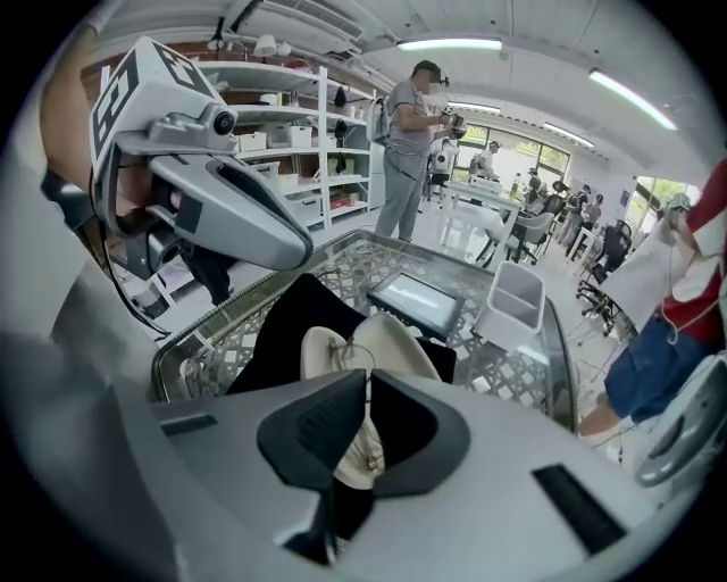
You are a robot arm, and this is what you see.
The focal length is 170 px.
Operator: Which of the point at (294, 158) and the point at (475, 175) is at the greater distance from the camera?
Robot: point at (294, 158)
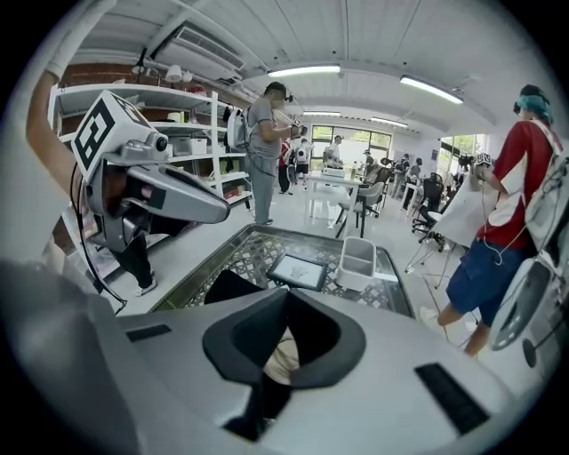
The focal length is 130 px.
Operator: Which of the point at (327, 290) and the point at (194, 251) is at the greater distance from the camera?
Robot: point at (194, 251)
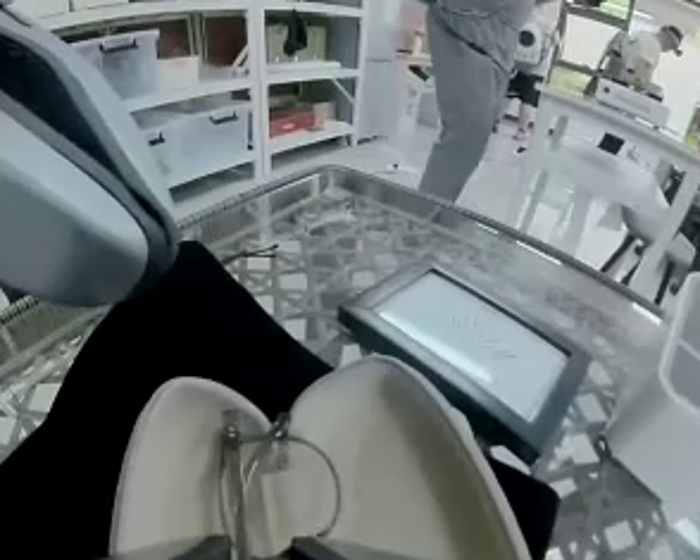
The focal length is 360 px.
Operator: Which of the point at (420, 306) and the point at (267, 60) is at the greater distance from the camera?
Robot: point at (267, 60)
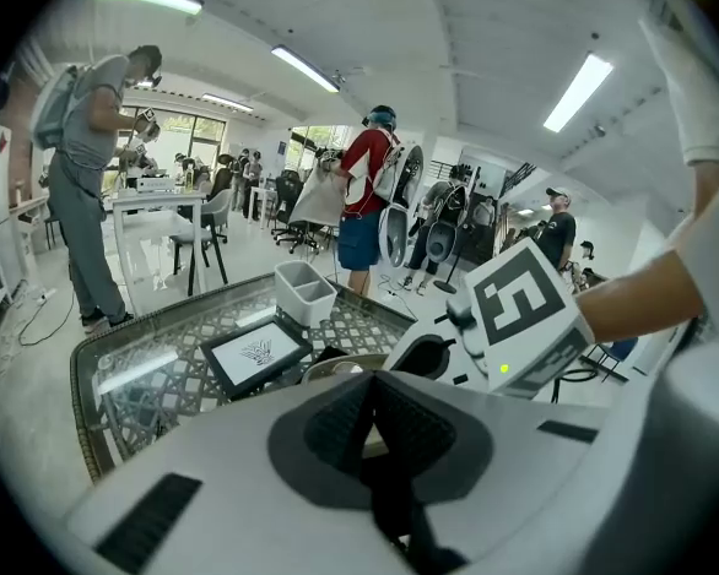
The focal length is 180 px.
Operator: Which of the point at (394, 292) and the point at (409, 353) is at the greater distance from the camera?
Robot: point at (394, 292)
